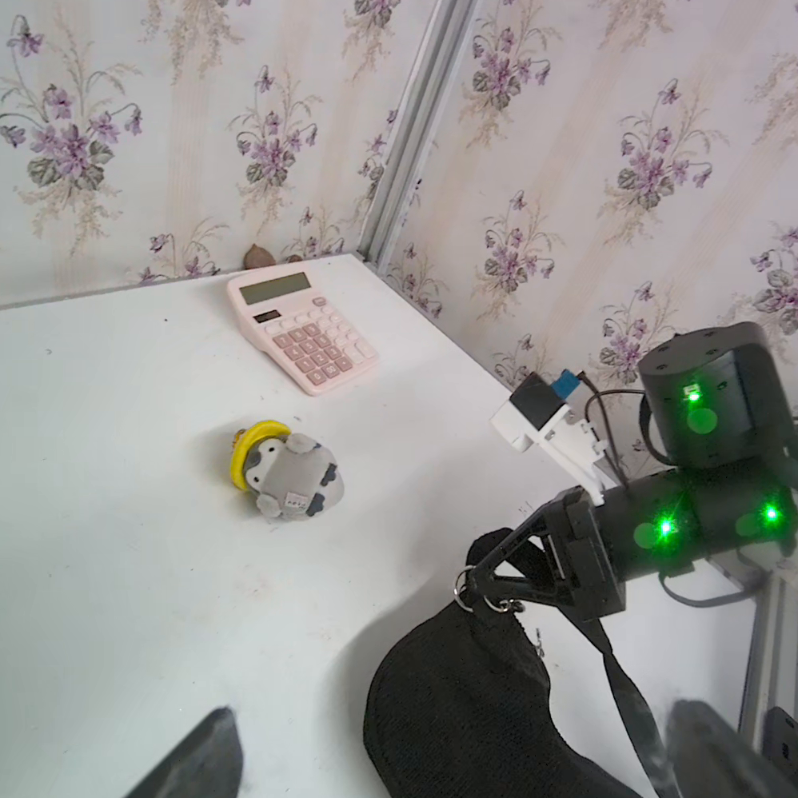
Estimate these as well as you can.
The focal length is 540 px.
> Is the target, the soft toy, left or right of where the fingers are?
left
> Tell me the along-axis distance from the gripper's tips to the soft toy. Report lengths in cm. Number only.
28.6
